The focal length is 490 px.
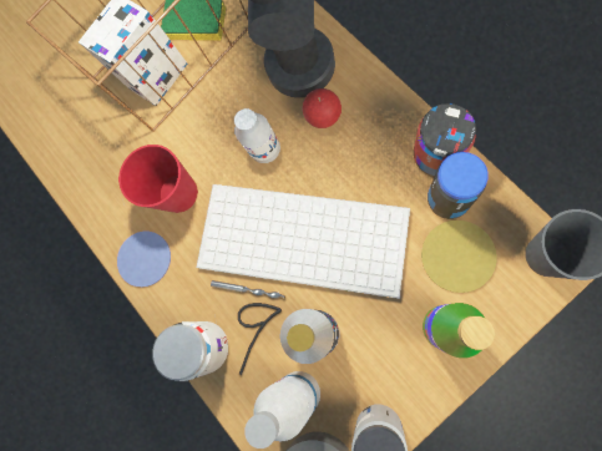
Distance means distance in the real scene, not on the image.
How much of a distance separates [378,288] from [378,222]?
0.09m

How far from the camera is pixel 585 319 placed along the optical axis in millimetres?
1329

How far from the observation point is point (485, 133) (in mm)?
1463

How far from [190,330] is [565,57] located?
1.43m

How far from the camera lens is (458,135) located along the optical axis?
615 millimetres

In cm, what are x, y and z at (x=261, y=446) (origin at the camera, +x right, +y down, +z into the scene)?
(-3.7, 20.6, 46.2)

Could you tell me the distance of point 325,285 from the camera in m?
0.70

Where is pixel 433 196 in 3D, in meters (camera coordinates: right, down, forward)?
(0.177, -0.039, 0.647)

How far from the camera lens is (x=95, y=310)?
5.093ft

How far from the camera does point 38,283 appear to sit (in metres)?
1.60

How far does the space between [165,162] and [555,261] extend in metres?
0.57

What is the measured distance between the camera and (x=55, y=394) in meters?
1.52

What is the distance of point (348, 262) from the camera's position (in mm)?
694

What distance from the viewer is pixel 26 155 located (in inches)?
32.58

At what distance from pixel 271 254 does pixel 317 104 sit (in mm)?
231

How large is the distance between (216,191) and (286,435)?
372 millimetres

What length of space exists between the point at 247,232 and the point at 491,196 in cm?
36.0

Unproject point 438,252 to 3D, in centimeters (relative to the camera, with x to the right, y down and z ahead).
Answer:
(19.5, 3.8, 69.0)
